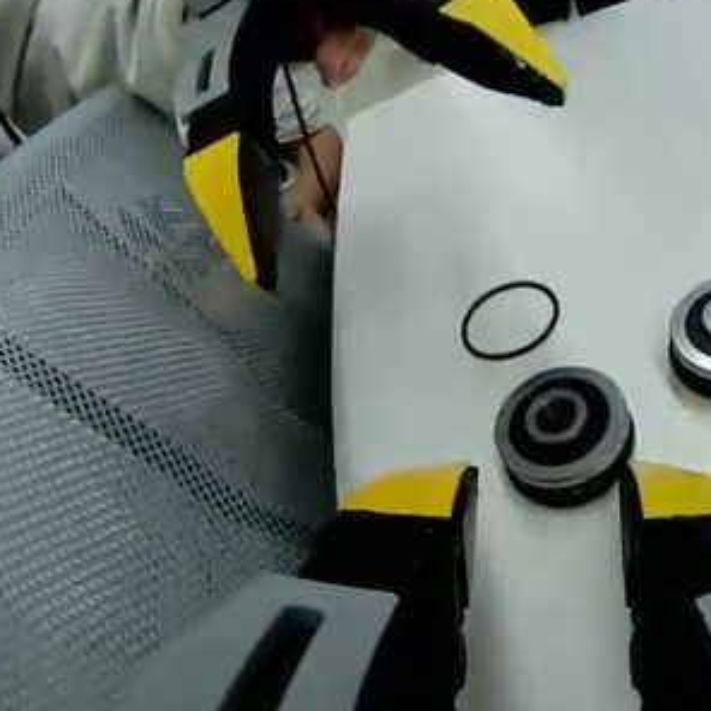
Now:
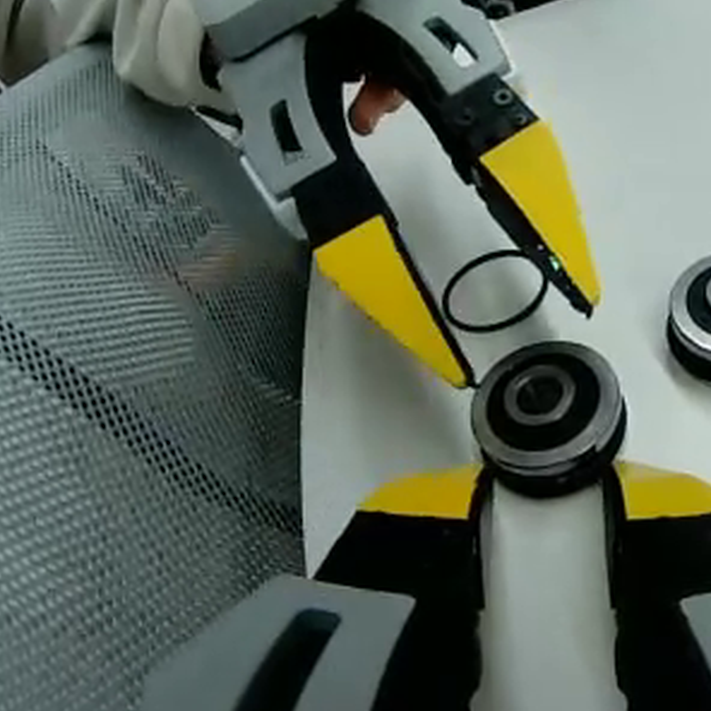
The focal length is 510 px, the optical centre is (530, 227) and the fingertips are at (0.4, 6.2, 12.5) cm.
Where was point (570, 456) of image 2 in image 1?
[585, 470]
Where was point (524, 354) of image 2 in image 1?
[542, 379]
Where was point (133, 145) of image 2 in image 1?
[151, 188]
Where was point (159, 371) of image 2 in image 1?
[197, 406]
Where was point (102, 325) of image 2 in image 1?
[139, 366]
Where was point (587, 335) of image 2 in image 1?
[596, 359]
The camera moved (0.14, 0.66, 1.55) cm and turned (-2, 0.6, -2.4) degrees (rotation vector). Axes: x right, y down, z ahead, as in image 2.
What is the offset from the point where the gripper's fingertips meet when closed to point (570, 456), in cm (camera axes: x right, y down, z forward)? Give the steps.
In image 1: (585, 470)
Lens distortion: too large to triangulate
Depth ≈ 11.6 cm
Right of the camera ≈ 1.0 cm
Down from the camera ≈ 5.6 cm
Offset = (right, down, depth) - fingertips = (1.0, 5.6, 11.6) - (0.4, 6.2, 12.5) = (0.6, -0.6, -0.9) cm
Is that point where the fingertips would close? yes
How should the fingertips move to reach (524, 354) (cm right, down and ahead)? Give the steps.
In image 1: (542, 379)
Lens distortion: small
Without the rotation = (542, 379) rotated by (2, -0.6, 2.4) degrees = (531, 360)
Disparity in x = 531 - 524 = 7 px, too small to triangulate
Depth ≈ 14.5 cm
Right of the camera = (x - centre x) * depth / focal length = (524 - 530) * 14.5 / 510 = -0.2 cm
Down from the camera = (y - centre y) * depth / focal length = (354 - 227) * 14.5 / 510 = 3.6 cm
Offset = (right, down, depth) - fingertips = (-0.2, 3.6, 14.5) - (0.4, 6.2, 12.5) = (-0.6, -2.6, 2.0) cm
Is that point where the fingertips would close? no
